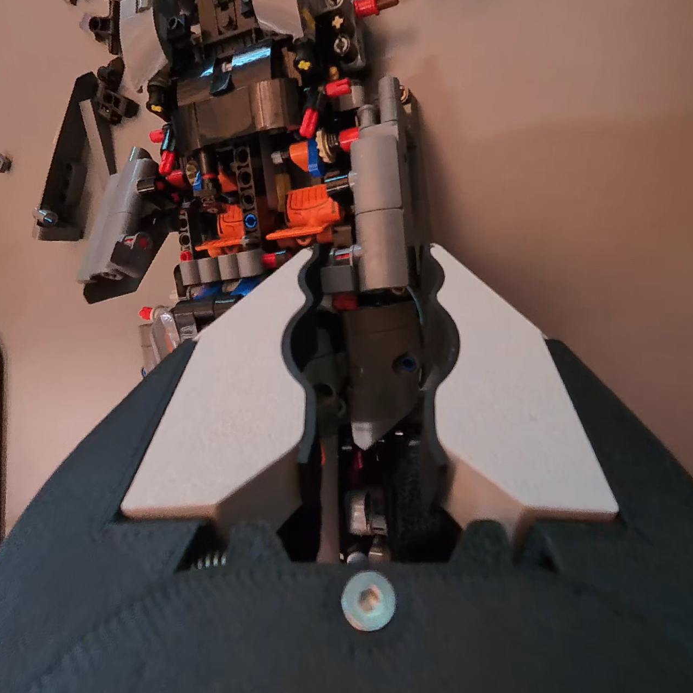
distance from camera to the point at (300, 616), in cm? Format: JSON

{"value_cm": 5.2}

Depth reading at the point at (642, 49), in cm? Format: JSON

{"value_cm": 13.0}

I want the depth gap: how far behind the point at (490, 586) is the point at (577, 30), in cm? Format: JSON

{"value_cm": 8.2}

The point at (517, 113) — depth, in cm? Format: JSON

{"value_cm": 14.9}

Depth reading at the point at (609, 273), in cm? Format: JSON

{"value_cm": 15.0}

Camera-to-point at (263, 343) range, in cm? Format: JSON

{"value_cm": 9.4}

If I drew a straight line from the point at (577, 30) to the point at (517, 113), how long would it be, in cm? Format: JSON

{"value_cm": 3.2}

